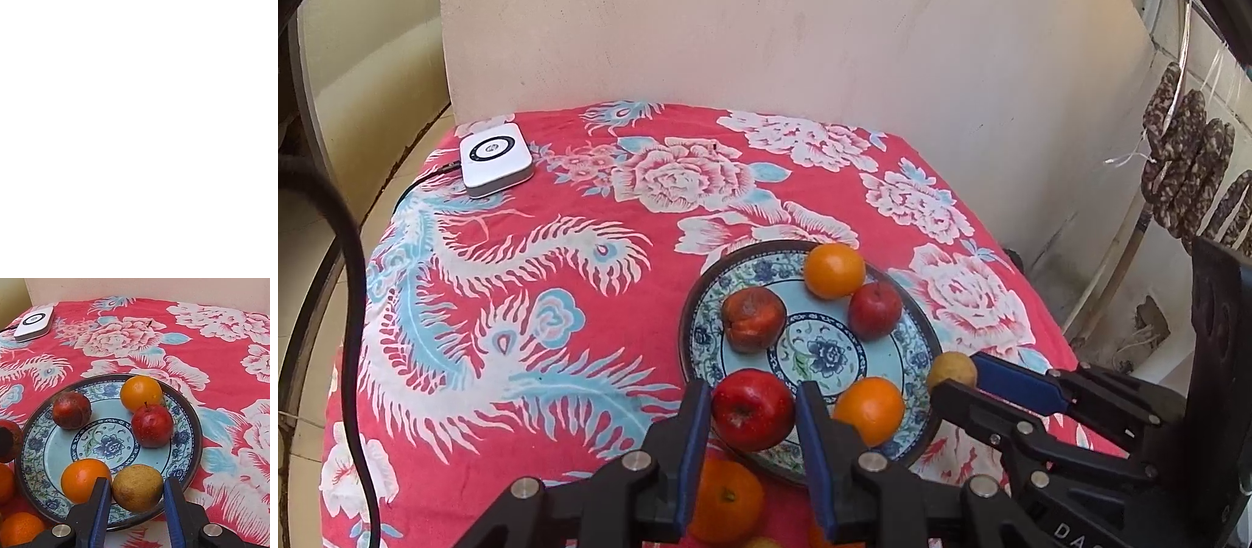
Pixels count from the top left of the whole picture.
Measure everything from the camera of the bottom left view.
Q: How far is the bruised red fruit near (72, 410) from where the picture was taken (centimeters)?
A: 19.1 centimeters
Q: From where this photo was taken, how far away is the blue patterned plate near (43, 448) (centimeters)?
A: 19.6 centimeters
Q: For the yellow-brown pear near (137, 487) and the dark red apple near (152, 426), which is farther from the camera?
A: the dark red apple
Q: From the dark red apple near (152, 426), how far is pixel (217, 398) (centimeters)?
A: 8.7 centimeters
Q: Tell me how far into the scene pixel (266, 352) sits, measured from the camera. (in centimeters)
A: 27.3 centimeters
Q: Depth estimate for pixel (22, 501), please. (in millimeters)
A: 166 millimeters
